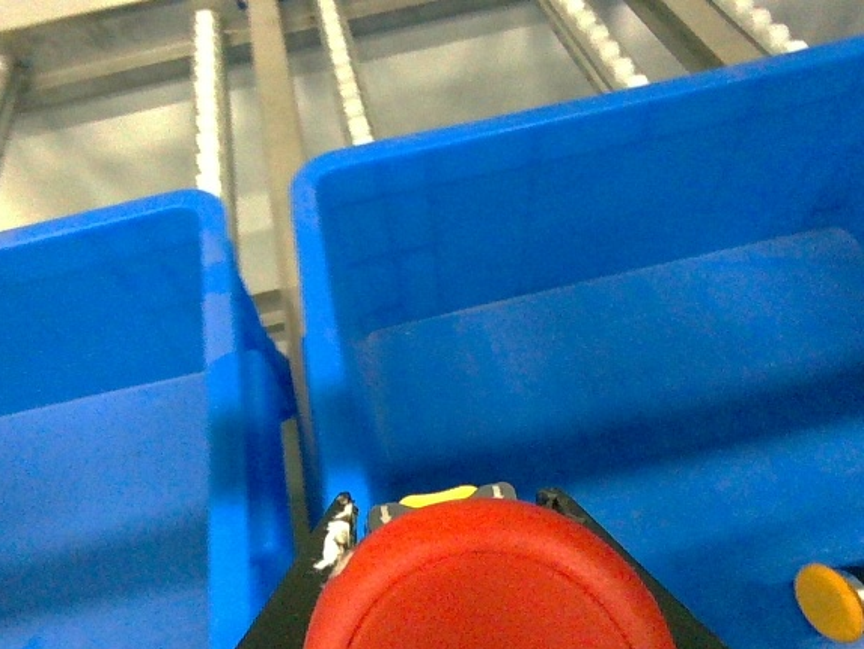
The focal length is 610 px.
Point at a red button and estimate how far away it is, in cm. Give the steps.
Position in the image: (491, 621)
Edges: (315, 611), (660, 611)
Span in pixels = 660 - 315 = 345 px
Actual span ≈ 3.6 cm
Depth = focal length · actual span / span in pixels = 610 · 3.6 / 345 = 6.4 cm
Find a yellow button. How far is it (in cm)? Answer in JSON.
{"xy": [830, 601], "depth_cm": 31.2}
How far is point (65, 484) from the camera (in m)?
0.429
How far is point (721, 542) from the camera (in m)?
0.369
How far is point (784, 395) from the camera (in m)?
0.416
